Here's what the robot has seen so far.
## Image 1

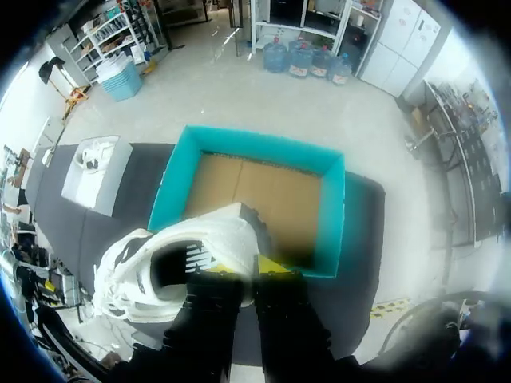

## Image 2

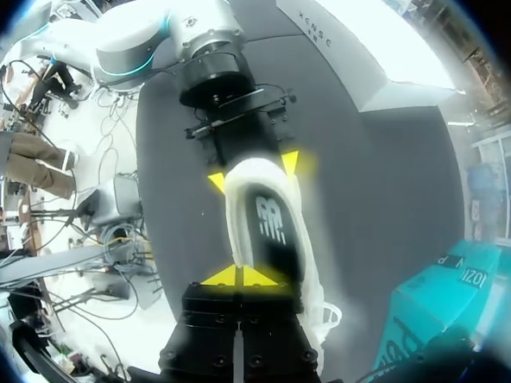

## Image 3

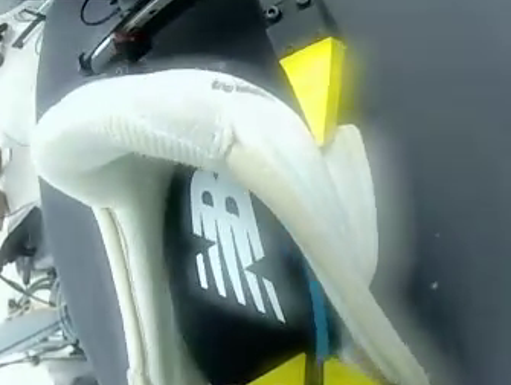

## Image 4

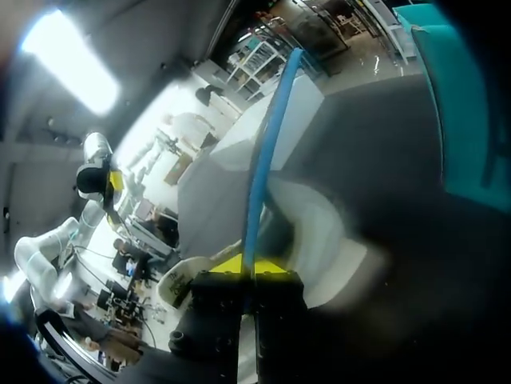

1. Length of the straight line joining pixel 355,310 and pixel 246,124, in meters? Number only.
0.467
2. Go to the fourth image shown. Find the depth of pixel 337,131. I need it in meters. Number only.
0.284
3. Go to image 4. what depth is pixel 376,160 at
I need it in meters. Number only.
0.182
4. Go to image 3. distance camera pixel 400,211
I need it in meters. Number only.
0.143
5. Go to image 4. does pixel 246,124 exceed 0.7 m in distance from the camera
No
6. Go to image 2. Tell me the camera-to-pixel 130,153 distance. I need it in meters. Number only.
1.098
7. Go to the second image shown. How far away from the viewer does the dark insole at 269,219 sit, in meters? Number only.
0.211
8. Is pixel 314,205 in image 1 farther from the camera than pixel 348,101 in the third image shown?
Yes
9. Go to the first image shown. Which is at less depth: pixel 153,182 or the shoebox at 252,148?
shoebox at 252,148
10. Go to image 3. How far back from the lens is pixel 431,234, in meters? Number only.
0.138
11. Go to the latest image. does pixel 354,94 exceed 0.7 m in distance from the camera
No
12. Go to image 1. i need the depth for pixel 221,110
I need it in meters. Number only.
1.555
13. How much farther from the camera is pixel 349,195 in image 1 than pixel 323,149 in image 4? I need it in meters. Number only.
0.190
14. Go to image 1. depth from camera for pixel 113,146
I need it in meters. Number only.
0.463
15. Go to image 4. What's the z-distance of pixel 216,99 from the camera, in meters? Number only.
4.279
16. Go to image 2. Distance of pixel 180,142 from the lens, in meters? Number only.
0.270
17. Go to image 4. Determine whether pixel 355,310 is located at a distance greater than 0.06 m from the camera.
Yes
